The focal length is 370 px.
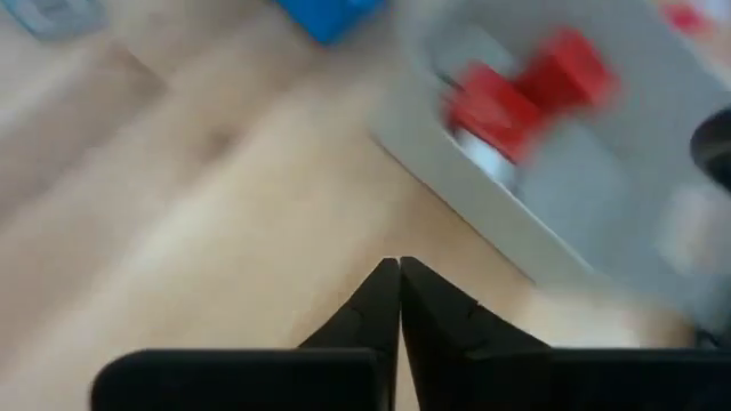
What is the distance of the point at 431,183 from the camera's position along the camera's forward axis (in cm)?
21.8

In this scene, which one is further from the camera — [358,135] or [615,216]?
[615,216]

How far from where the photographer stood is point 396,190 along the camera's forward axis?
223mm

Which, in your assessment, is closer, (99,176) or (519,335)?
(519,335)

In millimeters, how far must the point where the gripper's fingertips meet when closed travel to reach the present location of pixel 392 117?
106

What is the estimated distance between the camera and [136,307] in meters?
0.172

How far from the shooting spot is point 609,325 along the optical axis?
25.3cm

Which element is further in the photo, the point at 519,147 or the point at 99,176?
the point at 519,147

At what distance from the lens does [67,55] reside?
0.182 meters

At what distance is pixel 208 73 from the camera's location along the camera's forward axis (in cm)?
20.2

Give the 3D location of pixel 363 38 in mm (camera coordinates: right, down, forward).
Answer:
(-3, -110, 236)

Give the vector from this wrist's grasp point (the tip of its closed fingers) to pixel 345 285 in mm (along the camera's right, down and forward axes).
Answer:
(-23, 23, 94)

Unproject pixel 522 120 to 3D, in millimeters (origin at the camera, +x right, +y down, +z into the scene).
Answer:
(94, -54, 224)

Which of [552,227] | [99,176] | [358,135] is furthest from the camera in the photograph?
[552,227]

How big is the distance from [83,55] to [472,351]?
227 millimetres

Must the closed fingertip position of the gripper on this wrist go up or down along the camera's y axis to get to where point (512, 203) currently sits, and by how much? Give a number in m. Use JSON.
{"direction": "up", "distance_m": 0.022}

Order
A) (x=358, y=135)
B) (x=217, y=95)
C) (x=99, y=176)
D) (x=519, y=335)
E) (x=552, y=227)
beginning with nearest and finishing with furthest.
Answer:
(x=519, y=335), (x=99, y=176), (x=217, y=95), (x=358, y=135), (x=552, y=227)

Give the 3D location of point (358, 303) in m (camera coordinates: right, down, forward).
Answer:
(-0.002, 0.019, 0.075)

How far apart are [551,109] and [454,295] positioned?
194 mm

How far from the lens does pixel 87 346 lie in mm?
163

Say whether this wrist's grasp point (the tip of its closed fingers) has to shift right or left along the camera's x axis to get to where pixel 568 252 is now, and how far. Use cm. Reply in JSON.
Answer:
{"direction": "right", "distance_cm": 8.8}

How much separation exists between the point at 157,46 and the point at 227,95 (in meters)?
0.044

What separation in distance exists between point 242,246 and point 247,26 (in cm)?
12.7

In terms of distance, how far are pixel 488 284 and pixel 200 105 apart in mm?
197

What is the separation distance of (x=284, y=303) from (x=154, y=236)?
7.2 centimetres

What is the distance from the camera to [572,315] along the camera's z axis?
245 millimetres

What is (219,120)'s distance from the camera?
199 mm
